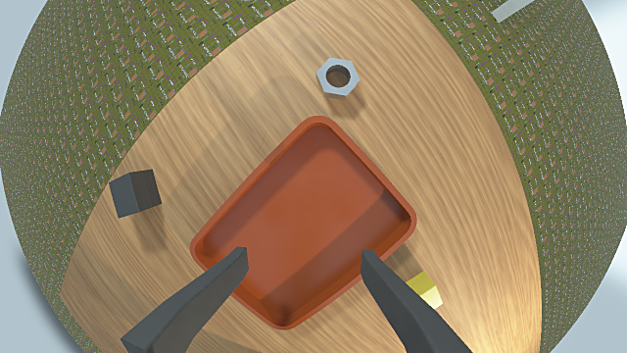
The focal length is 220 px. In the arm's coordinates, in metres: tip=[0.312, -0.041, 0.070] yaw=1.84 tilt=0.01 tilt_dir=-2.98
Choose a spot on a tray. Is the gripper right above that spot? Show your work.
Tray: pixel (306, 224)
Spot straight below the gripper: (307, 232)
Offset right in the image ≈ -0.001 m
Offset up in the image ≈ 0.011 m
Image right, in the arm's axes = (cos(yaw), sin(yaw)) = (cos(1.84), sin(1.84)) = (-0.266, 0.964)
Image up, in the arm's axes = (-sin(yaw), cos(yaw)) = (-0.964, -0.266)
Move = offset right * image right + offset up * image up = -0.001 * (-0.266, 0.964) + 0.011 * (-0.964, -0.266) = (-0.010, -0.004) m
Goal = tip + move = (0.312, -0.041) + (-0.010, -0.004) = (0.302, -0.045) m
Distance to move = sqrt((-0.010)^2 + (-0.004)^2) = 0.011 m
Lined up (within 0.02 m)? 0.011 < 0.02, so yes
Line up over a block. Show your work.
Block: pixel (425, 289)
Spot straight below the gripper: (307, 232)
Offset right in the image ≈ 0.139 m
Offset up in the image ≈ -0.066 m
Image right, in the arm's axes = (cos(yaw), sin(yaw)) = (cos(1.84), sin(1.84)) = (-0.266, 0.964)
Image up, in the arm's axes = (-sin(yaw), cos(yaw)) = (-0.964, -0.266)
Move = offset right * image right + offset up * image up = 0.139 * (-0.266, 0.964) + (-0.066) * (-0.964, -0.266) = (0.027, 0.152) m
Goal = tip + move = (0.312, -0.041) + (0.027, 0.152) = (0.339, 0.111) m
Distance to move = sqrt(0.027^2 + 0.152^2) = 0.154 m
Lined up before moving (within 0.02 m)? 0.154 >= 0.02, so no
